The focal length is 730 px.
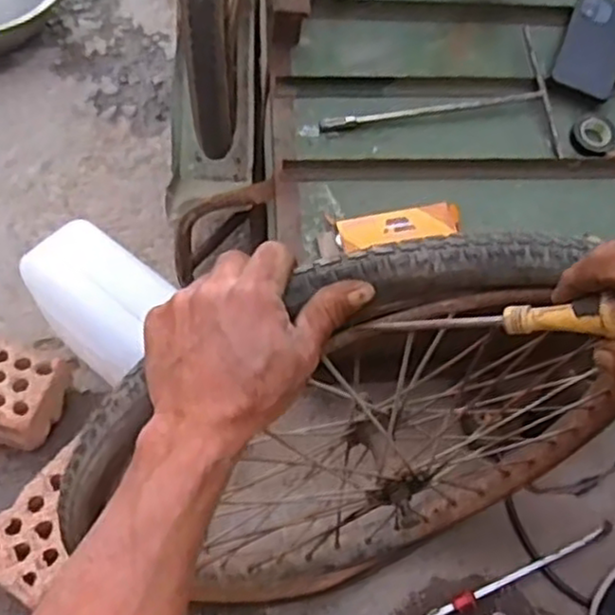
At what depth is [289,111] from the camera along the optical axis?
0.91 metres

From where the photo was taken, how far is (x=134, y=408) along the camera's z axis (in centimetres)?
48.2

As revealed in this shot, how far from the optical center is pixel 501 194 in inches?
34.60

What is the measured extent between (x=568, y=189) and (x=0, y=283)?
834 mm

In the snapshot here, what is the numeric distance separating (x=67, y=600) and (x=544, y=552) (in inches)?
28.79

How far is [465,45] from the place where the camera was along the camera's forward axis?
953 millimetres

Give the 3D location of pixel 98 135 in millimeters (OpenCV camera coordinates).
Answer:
(-381, -316, 1380)

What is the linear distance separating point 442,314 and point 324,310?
0.270ft

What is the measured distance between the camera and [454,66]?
3.093ft

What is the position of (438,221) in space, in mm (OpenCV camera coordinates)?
(154, -100, 841)

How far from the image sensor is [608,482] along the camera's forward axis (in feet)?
3.23

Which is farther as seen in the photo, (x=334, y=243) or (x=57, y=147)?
(x=57, y=147)

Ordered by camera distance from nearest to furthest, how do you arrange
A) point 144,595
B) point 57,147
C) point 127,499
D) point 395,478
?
1. point 144,595
2. point 127,499
3. point 395,478
4. point 57,147

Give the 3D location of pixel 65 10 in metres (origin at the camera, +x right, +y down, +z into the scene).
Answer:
(-0.508, -0.628, 1.606)

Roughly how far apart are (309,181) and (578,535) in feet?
1.89

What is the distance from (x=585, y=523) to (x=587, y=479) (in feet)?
0.26

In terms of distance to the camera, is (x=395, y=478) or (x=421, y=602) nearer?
(x=395, y=478)

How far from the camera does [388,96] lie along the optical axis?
3.039 ft

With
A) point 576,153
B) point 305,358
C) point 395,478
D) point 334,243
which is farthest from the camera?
point 576,153

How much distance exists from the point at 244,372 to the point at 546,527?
68.0 cm

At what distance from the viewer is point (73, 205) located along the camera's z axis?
4.126ft

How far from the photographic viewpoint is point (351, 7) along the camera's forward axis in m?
0.97

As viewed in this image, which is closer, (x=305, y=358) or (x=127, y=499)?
(x=127, y=499)
